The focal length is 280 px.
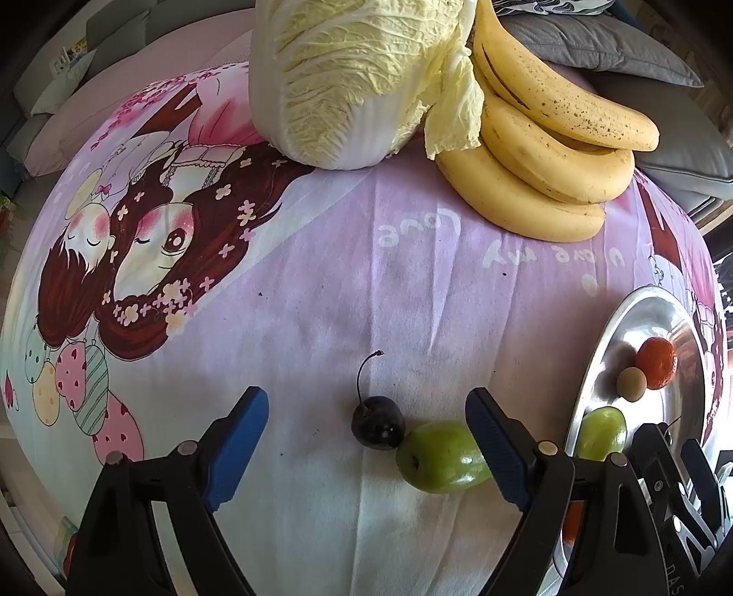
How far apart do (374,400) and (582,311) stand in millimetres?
154

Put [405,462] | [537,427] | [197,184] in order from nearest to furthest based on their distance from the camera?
1. [405,462]
2. [537,427]
3. [197,184]

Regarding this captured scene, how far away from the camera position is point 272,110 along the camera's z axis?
114mm

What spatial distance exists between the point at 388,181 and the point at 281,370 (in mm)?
136

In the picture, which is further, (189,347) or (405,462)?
(189,347)

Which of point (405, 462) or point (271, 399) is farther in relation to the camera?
point (271, 399)

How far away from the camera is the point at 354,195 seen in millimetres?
169

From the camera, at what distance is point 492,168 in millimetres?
140

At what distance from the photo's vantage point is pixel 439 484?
105 millimetres

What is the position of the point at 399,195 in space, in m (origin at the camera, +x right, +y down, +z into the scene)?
(0.022, -0.077, 0.168)

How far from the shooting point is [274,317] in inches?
5.93

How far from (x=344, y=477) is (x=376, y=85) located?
18.7 centimetres

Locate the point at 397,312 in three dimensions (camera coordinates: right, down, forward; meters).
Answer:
(0.017, -0.001, 0.151)

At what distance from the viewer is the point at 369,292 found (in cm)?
15.4

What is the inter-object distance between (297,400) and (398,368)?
2.21 inches

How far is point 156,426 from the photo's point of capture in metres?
0.131

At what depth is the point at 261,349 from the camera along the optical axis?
0.146 metres

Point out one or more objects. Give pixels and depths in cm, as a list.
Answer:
- dark cherry (377, 427): 12.2 cm
- green fruit (442, 456): 10.4 cm
- pink printed cloth (298, 298): 15.3 cm
- napa cabbage (358, 77): 8.5 cm
